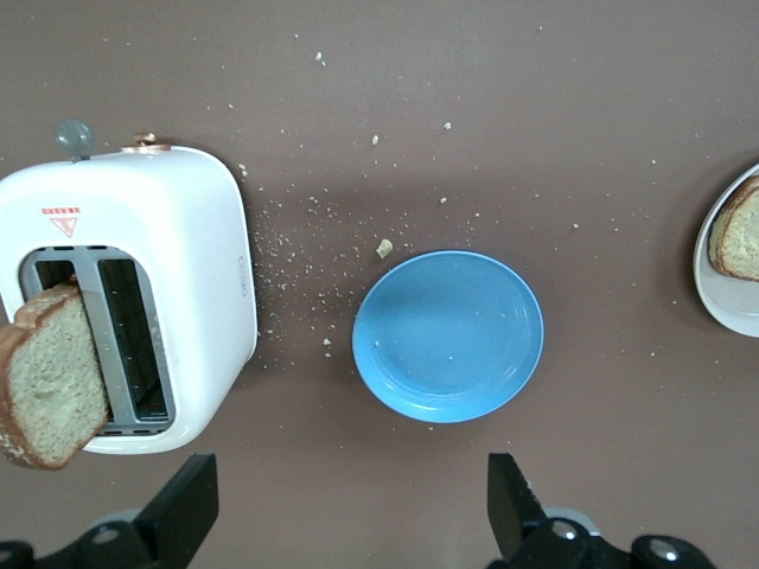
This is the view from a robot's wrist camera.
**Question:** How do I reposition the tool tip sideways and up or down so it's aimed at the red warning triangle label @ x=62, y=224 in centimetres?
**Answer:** Slide 19 cm left and 9 cm up.

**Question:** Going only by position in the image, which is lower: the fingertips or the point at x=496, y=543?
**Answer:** The point at x=496, y=543 is lower in the image.

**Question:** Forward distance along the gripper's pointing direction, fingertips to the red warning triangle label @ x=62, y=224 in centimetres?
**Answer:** Estimated 13 cm.

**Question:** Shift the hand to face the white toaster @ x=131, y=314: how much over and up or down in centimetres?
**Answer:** Just 17 cm left and 3 cm up.

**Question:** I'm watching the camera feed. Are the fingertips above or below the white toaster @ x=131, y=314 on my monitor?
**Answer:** In the image, the fingertips are below the white toaster @ x=131, y=314.

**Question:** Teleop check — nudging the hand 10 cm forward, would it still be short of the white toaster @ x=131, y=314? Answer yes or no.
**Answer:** Yes

